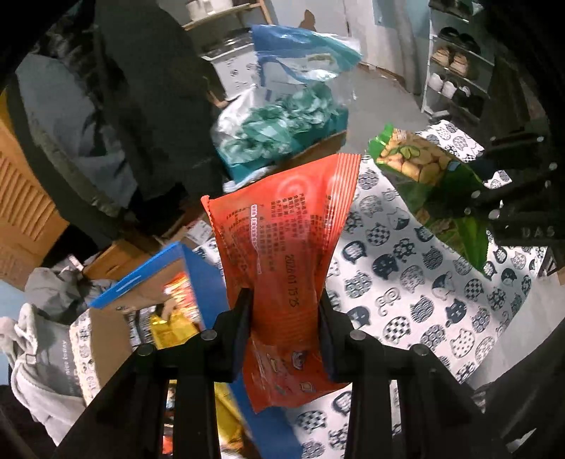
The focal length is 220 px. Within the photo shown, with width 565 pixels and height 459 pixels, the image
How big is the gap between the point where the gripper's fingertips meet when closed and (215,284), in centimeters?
17.2

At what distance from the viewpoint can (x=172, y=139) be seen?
34.9 cm

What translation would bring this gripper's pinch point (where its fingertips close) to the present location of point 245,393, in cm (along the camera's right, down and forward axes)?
(-3.4, 11.3, 3.5)

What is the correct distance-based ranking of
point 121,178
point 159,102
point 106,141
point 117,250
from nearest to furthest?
point 159,102 → point 106,141 → point 121,178 → point 117,250

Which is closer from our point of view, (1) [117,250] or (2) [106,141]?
(2) [106,141]

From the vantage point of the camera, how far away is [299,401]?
0.337 feet

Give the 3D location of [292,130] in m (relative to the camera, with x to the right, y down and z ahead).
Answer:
(0.025, -0.236, 0.435)

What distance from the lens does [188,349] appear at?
6.6 cm

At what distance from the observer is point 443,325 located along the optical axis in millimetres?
225

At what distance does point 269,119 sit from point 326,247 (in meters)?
0.429

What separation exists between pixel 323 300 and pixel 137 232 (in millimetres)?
870

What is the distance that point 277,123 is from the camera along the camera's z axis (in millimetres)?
413

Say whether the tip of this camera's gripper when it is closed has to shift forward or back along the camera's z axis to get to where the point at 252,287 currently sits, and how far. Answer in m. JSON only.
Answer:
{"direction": "back", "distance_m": 0.023}

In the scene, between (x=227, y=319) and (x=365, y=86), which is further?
(x=365, y=86)

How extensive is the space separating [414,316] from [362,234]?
0.150 m

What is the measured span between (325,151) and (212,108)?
1.117 feet

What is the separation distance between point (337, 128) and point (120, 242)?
0.823 m

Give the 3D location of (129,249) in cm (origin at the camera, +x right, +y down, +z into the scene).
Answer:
(-59.1, 4.4, 69.1)

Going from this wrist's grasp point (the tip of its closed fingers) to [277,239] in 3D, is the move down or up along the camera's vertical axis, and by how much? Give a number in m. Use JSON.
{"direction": "up", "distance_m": 0.034}

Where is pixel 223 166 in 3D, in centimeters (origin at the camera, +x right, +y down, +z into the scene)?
(-13.0, -16.2, 45.8)

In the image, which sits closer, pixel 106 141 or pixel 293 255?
pixel 293 255

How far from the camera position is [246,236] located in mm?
107

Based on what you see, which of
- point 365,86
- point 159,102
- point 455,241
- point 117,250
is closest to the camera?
point 455,241

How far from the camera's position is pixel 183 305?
0.263 metres

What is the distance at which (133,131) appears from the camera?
1.275ft

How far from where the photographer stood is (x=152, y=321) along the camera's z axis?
10.31 inches

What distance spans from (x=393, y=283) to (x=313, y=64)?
45.1cm
